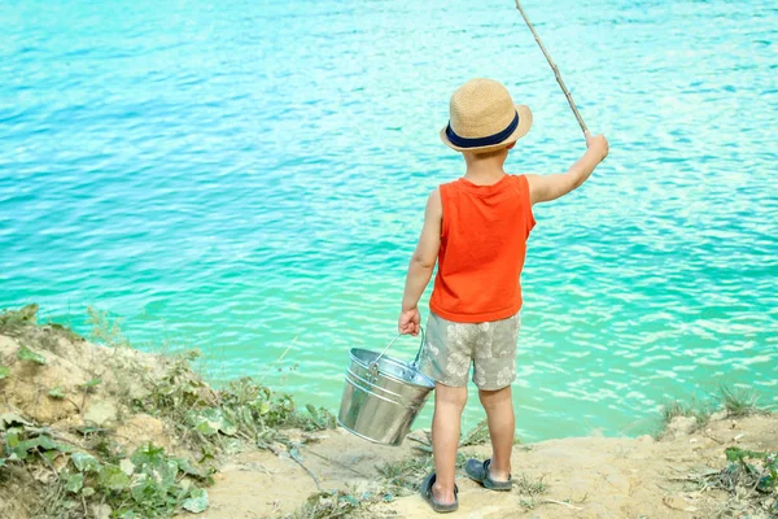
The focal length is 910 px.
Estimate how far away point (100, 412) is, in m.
3.895
